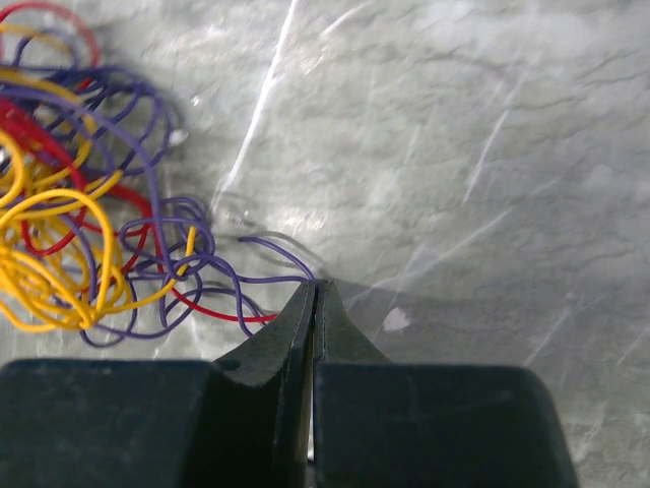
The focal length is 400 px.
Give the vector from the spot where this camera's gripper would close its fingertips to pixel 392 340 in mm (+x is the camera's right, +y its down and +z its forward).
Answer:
(28, 19, 1)

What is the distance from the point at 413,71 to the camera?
125 millimetres

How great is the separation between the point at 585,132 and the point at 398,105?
0.06 metres

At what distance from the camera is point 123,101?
14.9cm

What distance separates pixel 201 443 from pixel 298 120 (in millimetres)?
119

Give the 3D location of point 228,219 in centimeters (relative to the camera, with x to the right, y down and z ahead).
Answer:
(-4.0, -0.9, 15.2)

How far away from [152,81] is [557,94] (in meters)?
0.14

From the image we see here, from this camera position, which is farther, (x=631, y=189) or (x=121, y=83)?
(x=121, y=83)

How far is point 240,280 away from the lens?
0.517ft

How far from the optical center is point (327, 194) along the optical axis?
0.14 metres

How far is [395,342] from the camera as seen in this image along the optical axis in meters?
0.15

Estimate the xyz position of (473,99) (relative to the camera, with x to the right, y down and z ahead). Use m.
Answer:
(0.044, -0.044, 0.123)

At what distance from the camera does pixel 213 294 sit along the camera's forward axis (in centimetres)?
16.2

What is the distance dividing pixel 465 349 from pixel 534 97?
0.288 feet

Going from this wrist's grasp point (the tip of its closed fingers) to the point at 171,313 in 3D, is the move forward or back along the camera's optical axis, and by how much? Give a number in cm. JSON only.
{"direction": "forward", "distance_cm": 2.0}

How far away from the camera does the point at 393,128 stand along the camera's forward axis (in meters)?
0.13

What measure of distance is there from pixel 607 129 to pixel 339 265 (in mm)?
95

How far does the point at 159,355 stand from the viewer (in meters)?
0.17

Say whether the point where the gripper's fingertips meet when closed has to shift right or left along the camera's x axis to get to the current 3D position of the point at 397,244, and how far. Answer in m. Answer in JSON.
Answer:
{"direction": "right", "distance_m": 0.028}

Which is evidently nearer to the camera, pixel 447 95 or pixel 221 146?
pixel 447 95

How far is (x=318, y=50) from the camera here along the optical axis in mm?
130

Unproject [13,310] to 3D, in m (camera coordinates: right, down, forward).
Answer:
(-0.153, 0.033, 0.189)

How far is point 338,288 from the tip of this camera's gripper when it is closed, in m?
0.008
